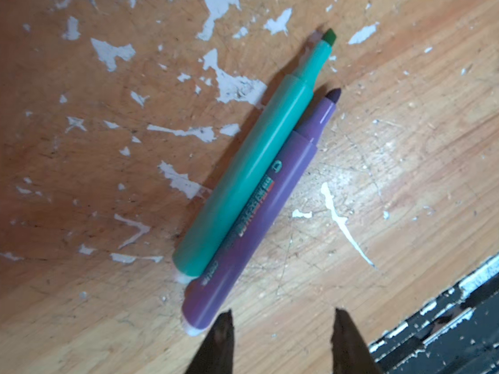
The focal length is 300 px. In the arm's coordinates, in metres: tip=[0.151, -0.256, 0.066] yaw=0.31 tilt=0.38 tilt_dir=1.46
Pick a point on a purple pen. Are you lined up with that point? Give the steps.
Purple pen: at (255, 214)
Going straight down, the gripper lands at: (256, 253)
Offset right in the image ≈ -0.002 m
Offset up in the image ≈ 0.023 m
Image right, in the arm's axes = (cos(yaw), sin(yaw)) = (cos(0.31), sin(0.31)) = (0.952, 0.305)
Image up, in the arm's axes = (-sin(yaw), cos(yaw)) = (-0.305, 0.952)
Move = offset right × image right + offset up × image up = -0.002 × (0.952, 0.305) + 0.023 × (-0.305, 0.952) = (-0.009, 0.021) m
Target = tip + move = (0.151, -0.256) + (-0.009, 0.021) = (0.142, -0.235) m
Distance to move = √((-0.009)² + 0.021²) = 0.023 m
Lined up (within 0.02 m)? 0.023 ≥ 0.02, so no
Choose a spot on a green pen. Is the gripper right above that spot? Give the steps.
Green pen: at (249, 159)
Going straight down, the gripper lands at: (256, 253)
Offset right in the image ≈ -0.004 m
Offset up in the image ≈ 0.045 m
Image right, in the arm's axes = (cos(yaw), sin(yaw)) = (cos(0.31), sin(0.31)) = (0.952, 0.305)
Image up, in the arm's axes = (-sin(yaw), cos(yaw)) = (-0.305, 0.952)
Move = offset right × image right + offset up × image up = -0.004 × (0.952, 0.305) + 0.045 × (-0.305, 0.952) = (-0.018, 0.042) m
Target = tip + move = (0.151, -0.256) + (-0.018, 0.042) = (0.133, -0.214) m
Distance to move = √((-0.018)² + 0.042²) = 0.046 m
Lined up (within 0.02 m)? 0.046 ≥ 0.02, so no
